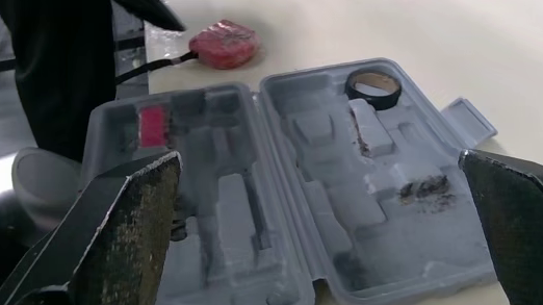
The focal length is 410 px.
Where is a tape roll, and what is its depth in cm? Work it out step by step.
Position in the image: (372, 86)
Endpoints: (347, 78), (399, 98)
Size in the image = √((399 − 347)² + (98 − 78)²) = 56 px
Real size ≈ 4.4 cm
Distance = focal length × real size / size in the image = 410 × 4.4 / 56 = 32.2 cm
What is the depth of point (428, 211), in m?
0.25
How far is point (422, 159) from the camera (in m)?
0.28
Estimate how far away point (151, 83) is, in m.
0.36
